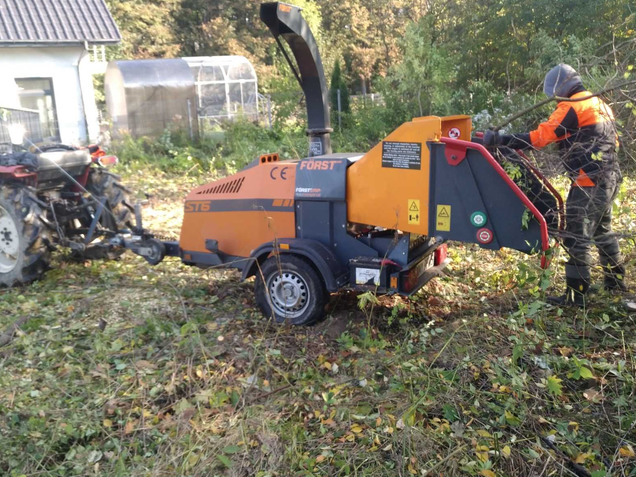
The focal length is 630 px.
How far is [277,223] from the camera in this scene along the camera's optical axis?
5302 mm

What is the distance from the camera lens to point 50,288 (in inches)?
249

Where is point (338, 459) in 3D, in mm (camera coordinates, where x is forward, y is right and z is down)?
(3330, 105, 1154)

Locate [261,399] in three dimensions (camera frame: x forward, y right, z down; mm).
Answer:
(4075, -366, 1031)

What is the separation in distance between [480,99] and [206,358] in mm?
9351

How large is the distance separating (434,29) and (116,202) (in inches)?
459

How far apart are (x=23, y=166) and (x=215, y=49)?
69.0 ft

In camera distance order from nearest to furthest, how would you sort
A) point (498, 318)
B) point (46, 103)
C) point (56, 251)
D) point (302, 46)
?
point (498, 318) → point (302, 46) → point (56, 251) → point (46, 103)

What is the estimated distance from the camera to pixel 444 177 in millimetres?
4436

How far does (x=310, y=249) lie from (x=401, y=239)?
71 centimetres

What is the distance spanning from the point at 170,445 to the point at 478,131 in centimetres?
324

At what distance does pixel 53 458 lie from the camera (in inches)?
139

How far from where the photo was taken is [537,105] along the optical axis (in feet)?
15.1

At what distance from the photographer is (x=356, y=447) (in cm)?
341

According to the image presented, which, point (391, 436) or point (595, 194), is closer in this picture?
point (391, 436)

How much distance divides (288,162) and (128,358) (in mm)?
2075

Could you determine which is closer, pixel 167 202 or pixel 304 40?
pixel 304 40

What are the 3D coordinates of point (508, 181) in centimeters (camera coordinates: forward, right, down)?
(425, 128, -38)

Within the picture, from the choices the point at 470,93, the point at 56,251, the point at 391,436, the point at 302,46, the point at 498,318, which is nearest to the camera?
the point at 391,436

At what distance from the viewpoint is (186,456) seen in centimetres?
346

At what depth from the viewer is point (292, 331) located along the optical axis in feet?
16.4

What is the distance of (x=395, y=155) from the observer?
460 cm

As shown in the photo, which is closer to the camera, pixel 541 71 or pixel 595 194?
pixel 595 194
